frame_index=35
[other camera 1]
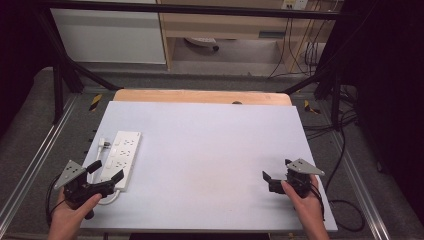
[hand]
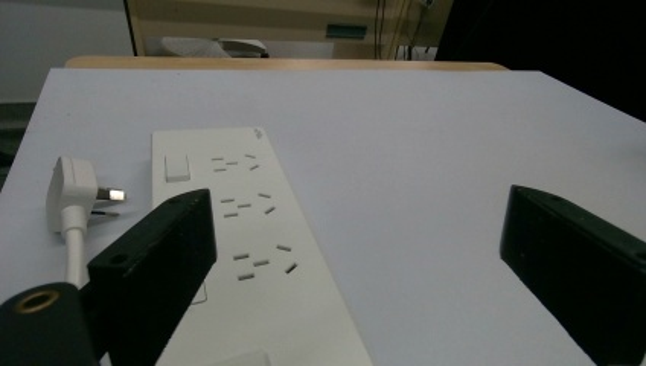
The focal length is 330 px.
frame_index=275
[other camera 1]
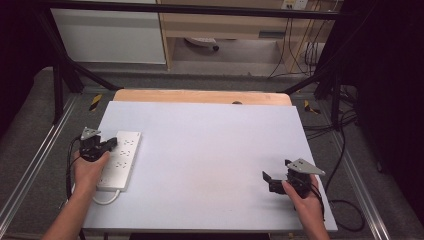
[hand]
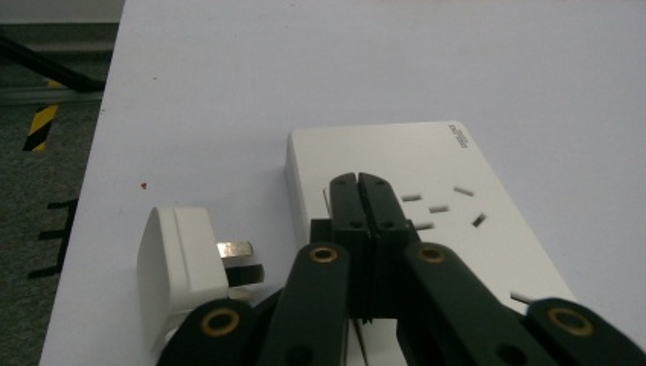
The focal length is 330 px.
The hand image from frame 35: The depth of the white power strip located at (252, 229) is 19.1 cm.
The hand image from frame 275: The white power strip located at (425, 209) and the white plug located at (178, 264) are 8.8 cm apart.
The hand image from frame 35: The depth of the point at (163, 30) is 128.3 cm.
